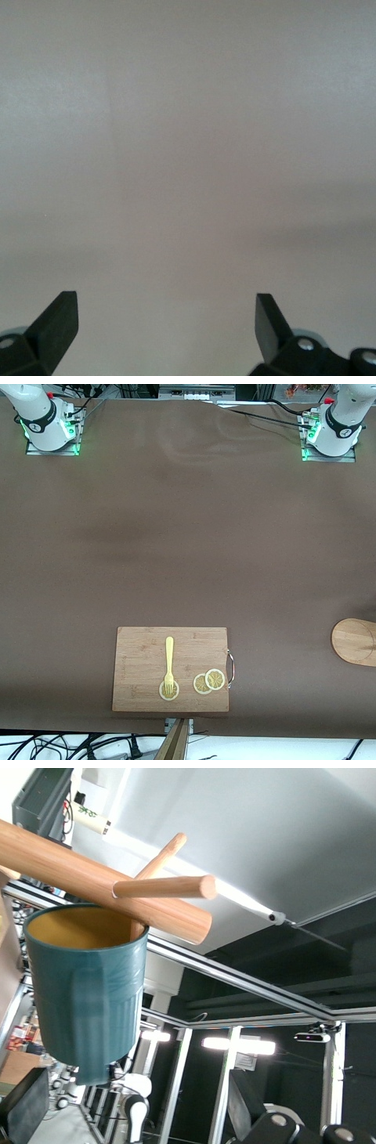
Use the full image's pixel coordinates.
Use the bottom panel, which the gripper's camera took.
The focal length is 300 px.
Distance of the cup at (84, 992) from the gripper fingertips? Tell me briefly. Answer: The distance separating the cup at (84, 992) from the fingertips is 5.4 centimeters.
